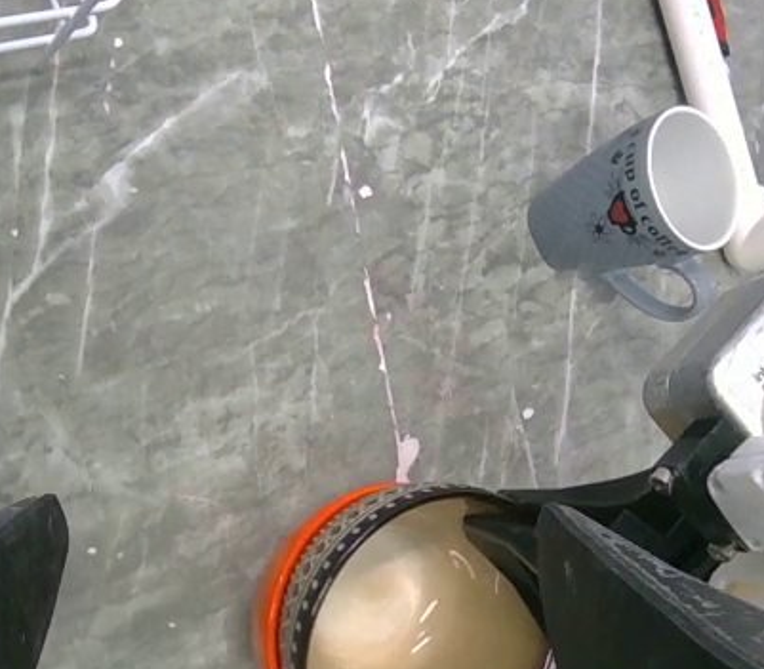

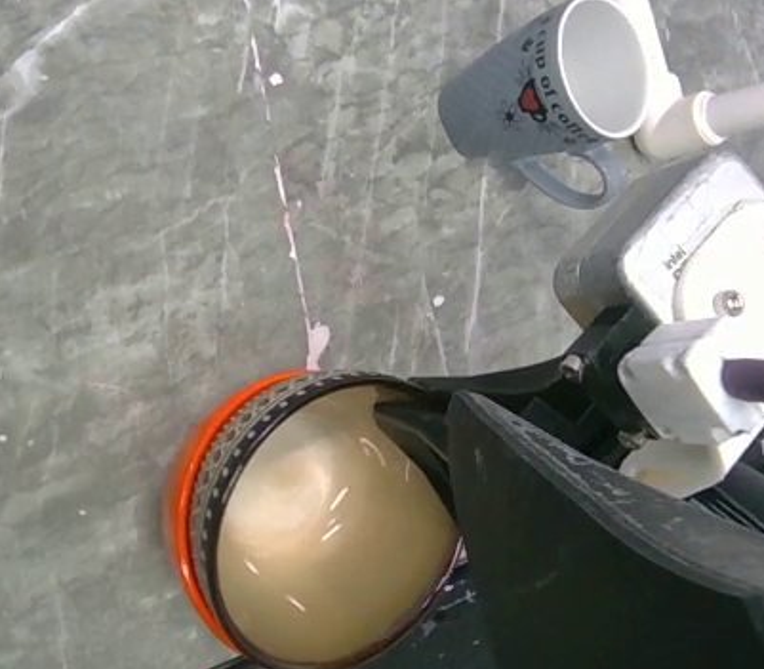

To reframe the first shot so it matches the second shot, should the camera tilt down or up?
down
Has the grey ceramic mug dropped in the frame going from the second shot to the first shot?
yes
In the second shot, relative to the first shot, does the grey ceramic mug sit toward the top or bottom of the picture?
top
